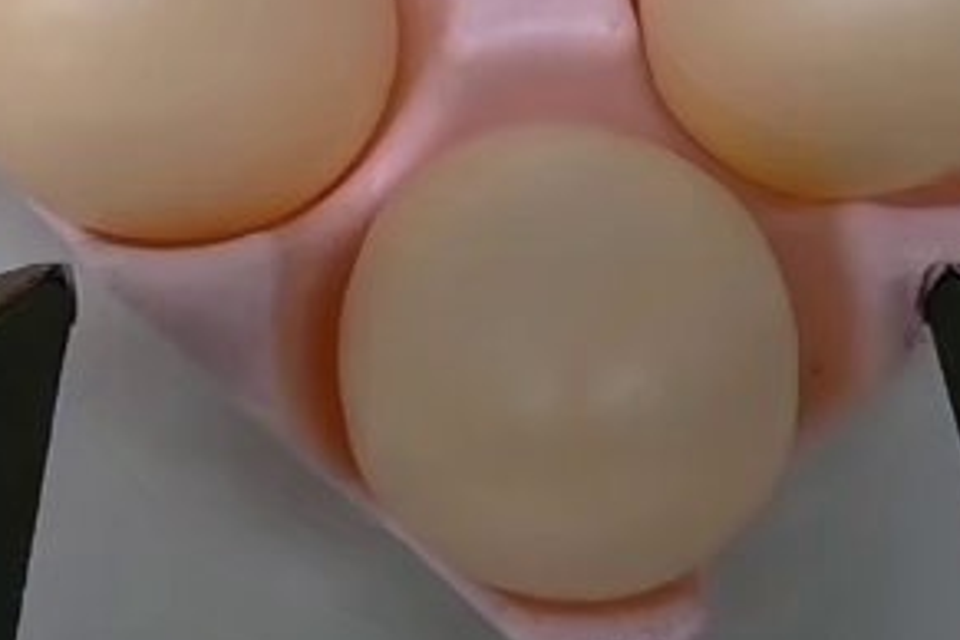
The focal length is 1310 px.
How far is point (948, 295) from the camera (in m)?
0.10
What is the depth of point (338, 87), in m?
0.11
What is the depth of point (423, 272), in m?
0.10
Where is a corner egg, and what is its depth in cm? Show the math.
Position in the image: (572, 361)
Opposite edges: (567, 127), (567, 602)
Apparent span = 602 - 127 = 475 px
Actual span ~ 3.6 cm
Distance = focal length * actual span / apparent span = 1310 * 3.6 / 475 = 9.9 cm
